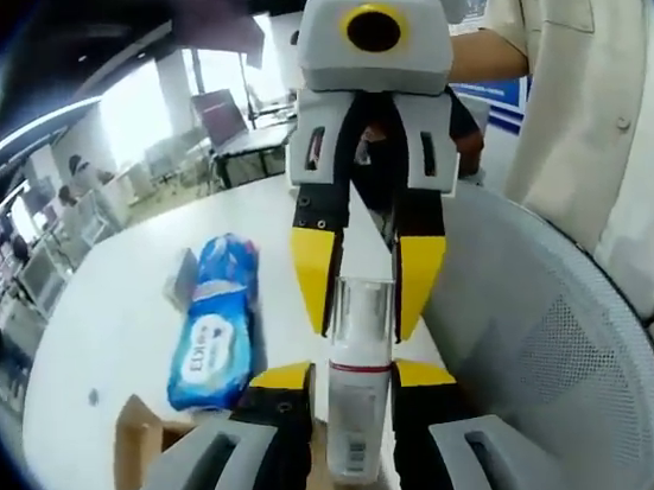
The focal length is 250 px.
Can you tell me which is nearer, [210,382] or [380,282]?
[380,282]

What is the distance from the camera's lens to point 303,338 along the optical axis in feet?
1.01

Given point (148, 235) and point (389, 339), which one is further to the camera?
point (148, 235)

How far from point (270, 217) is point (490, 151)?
62.96 inches

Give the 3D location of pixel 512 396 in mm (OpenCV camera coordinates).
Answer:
(207, 175, 188)

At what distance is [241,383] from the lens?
0.23 meters

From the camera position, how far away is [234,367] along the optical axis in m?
0.25

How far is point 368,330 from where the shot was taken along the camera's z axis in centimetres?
10.0

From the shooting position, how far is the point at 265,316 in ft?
1.15

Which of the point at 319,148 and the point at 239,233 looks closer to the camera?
the point at 319,148

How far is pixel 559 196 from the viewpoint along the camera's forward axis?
0.527 feet

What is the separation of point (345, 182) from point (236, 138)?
38.68 inches

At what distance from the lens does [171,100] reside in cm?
348.4

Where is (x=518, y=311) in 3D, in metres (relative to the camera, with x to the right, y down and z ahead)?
(0.204, 0.072, 0.206)

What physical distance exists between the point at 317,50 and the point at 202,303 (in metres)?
0.36

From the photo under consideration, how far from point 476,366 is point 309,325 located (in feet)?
0.75

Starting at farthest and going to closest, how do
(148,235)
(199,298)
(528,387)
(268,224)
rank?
(148,235) → (268,224) → (199,298) → (528,387)

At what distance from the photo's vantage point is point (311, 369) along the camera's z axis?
10.2 cm

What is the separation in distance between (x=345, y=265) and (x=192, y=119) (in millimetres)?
4939

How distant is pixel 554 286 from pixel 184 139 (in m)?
4.43

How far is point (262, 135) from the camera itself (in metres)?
0.90

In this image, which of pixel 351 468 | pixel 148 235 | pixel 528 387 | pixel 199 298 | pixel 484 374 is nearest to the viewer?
pixel 351 468

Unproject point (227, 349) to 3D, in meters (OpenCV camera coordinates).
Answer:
(-0.125, 0.126, 0.272)
